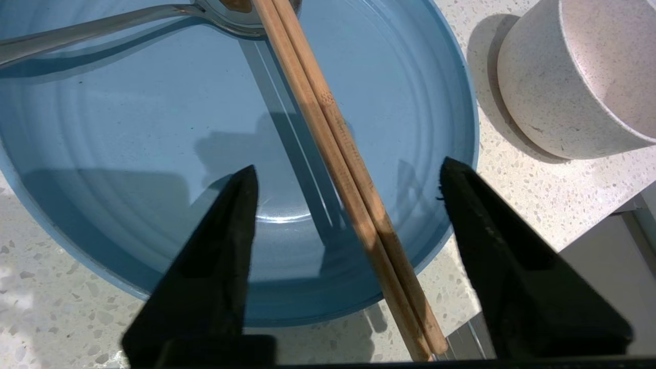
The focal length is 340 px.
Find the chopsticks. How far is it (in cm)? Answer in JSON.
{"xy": [354, 205], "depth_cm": 12.6}
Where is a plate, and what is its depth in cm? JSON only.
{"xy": [128, 169], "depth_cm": 12.9}
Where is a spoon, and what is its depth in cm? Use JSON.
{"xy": [102, 27], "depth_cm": 12.8}
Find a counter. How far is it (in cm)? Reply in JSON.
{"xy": [51, 317], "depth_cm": 11.1}
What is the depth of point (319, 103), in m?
0.135
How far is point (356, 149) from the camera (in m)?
0.133
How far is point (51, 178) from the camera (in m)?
0.114
